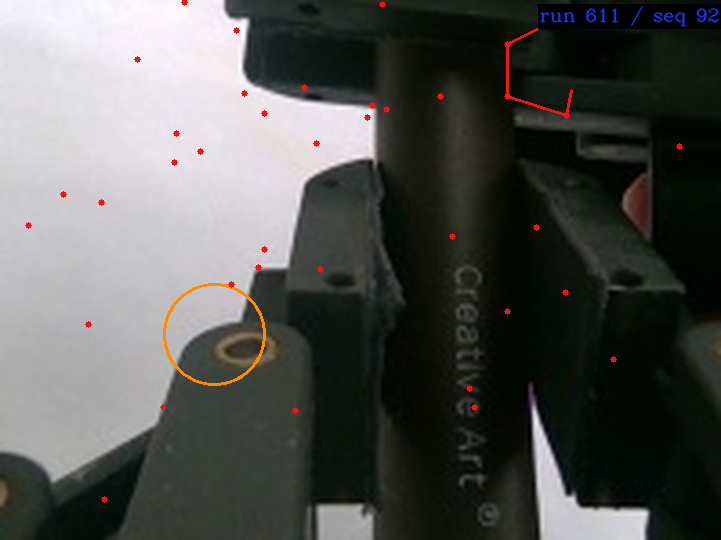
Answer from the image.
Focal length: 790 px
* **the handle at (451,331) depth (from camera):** 90 mm
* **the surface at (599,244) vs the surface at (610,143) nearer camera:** The surface at (599,244)
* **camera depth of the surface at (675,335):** 75 mm
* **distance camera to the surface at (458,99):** 95 mm
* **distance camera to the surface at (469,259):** 91 mm
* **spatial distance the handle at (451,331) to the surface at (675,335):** 25 mm
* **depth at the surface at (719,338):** 73 mm
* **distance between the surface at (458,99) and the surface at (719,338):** 41 mm
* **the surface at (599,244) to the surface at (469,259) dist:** 16 mm
